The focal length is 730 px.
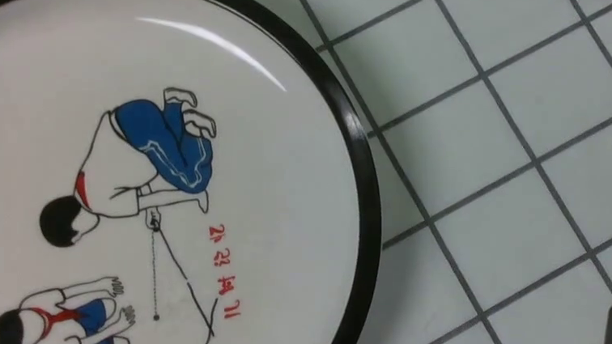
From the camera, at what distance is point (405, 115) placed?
28.1cm

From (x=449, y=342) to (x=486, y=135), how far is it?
80 millimetres

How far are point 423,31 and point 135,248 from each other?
136mm

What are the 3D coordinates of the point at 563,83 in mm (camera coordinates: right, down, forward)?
(102, -35, 282)

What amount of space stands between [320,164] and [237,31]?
58mm

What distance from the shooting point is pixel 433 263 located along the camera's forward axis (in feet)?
0.883

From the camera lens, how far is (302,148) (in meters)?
0.267

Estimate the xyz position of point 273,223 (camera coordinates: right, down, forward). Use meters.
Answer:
(-0.012, 0.019, 0.266)

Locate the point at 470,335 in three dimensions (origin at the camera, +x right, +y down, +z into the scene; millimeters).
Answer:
(60, 60, 263)

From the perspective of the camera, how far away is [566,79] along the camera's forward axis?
28.2 cm

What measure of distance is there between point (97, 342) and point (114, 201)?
0.049 metres

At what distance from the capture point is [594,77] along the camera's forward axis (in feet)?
0.924

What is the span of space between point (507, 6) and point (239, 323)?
0.530 ft

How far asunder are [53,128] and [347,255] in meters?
0.116

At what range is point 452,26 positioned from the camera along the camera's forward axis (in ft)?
0.943

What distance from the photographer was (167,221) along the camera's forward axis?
0.883 ft

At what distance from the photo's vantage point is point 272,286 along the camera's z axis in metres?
0.261

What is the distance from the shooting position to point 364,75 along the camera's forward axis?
284 millimetres
